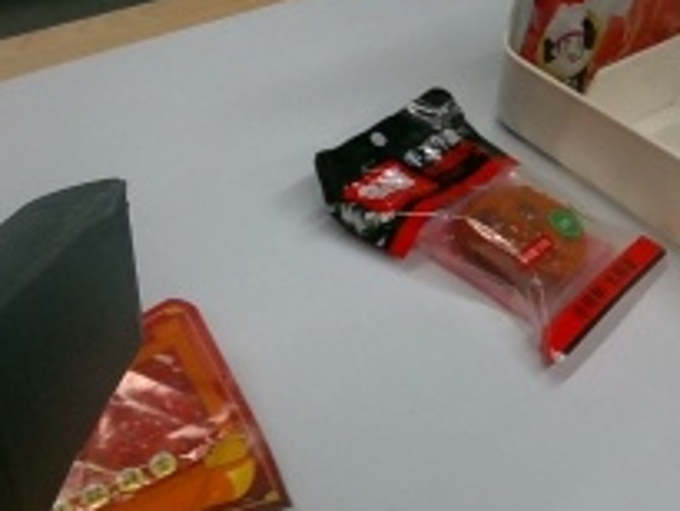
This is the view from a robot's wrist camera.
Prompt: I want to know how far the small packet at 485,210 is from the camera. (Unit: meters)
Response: Somewhere near 0.341 meters.

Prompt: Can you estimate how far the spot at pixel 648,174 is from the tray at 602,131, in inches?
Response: I get 1.3 inches.

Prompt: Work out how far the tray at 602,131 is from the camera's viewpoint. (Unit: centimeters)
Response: Close to 36.1 centimeters.

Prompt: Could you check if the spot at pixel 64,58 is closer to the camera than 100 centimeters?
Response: yep

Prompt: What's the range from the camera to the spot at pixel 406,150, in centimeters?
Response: It's 38.2 centimeters away.

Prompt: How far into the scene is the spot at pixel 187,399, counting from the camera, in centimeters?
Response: About 26.3 centimeters.

